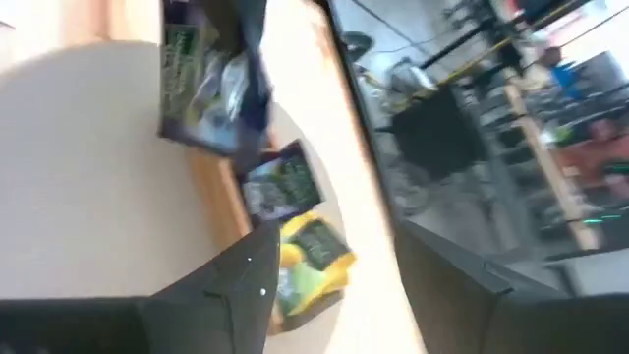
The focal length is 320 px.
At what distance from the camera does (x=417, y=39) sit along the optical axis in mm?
4007

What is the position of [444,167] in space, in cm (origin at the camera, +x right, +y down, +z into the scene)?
(94.5, -7.7, 227.5)

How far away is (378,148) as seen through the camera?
555mm

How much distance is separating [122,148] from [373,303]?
0.34 metres

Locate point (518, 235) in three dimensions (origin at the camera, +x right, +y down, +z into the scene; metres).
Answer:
(1.575, 0.436, 2.420)

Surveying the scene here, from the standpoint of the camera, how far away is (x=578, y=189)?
2.36m

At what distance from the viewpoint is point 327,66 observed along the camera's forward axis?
0.57 m

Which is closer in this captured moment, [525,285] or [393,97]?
[525,285]

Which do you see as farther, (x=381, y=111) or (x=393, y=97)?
(x=393, y=97)

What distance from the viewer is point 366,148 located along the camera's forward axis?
557 mm

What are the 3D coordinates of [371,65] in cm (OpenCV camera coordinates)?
(50.8, -98.1, 276.4)

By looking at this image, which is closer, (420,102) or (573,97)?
(420,102)

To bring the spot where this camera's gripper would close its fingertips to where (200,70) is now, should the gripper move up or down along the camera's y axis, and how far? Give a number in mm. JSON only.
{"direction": "up", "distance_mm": 62}

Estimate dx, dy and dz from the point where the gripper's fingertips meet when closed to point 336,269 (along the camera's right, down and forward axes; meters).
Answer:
(0.011, 0.064, 0.180)

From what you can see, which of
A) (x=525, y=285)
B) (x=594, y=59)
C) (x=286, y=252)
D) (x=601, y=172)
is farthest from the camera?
(x=594, y=59)

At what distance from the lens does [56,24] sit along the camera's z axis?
10.82 inches

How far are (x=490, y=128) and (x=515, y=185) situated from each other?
49.5 centimetres

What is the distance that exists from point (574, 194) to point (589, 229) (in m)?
0.28

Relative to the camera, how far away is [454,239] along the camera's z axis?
2.54m

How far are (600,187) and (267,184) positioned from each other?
9.679 feet

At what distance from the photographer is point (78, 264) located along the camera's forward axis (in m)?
0.22

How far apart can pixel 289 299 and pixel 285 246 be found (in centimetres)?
4.6

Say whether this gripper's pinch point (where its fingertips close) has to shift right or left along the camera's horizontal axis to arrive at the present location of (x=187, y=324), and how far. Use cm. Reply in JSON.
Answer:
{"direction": "left", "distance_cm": 2.7}

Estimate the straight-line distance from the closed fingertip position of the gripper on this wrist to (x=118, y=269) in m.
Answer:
0.21

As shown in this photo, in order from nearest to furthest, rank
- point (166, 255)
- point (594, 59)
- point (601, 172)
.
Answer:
1. point (166, 255)
2. point (601, 172)
3. point (594, 59)

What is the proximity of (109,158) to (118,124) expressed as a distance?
0.03 meters

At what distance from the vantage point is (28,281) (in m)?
0.20
